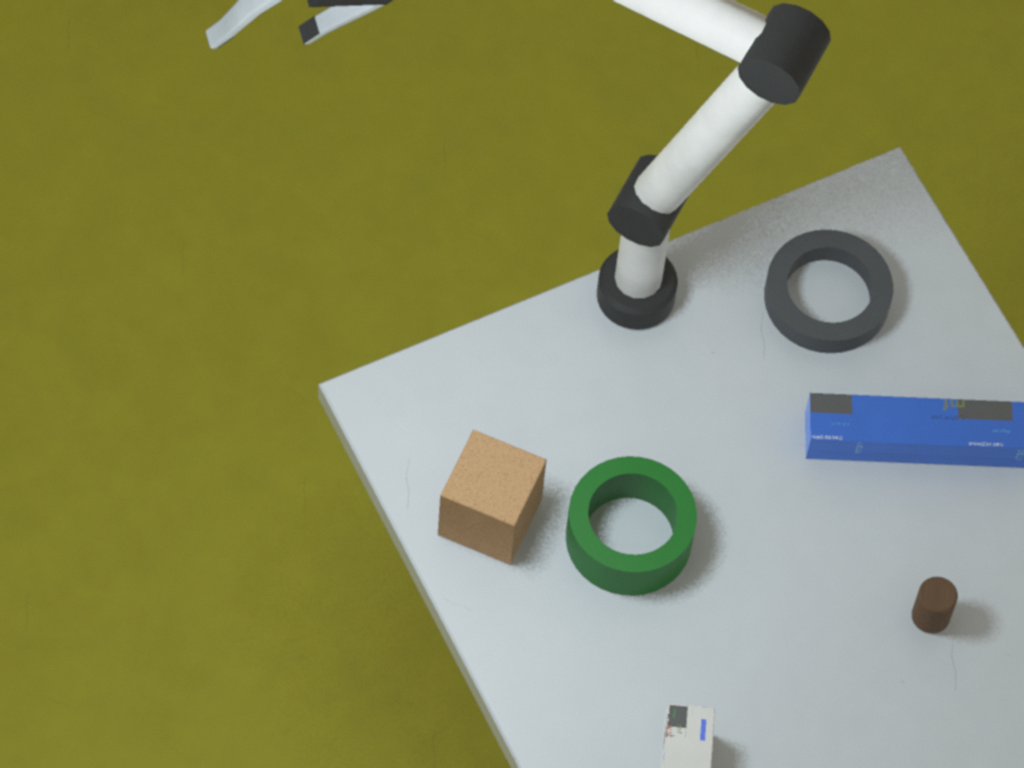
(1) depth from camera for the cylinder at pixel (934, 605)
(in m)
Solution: 3.22
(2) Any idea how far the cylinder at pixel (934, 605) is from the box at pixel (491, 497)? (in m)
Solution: 0.38
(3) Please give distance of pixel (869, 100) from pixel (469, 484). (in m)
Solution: 1.44
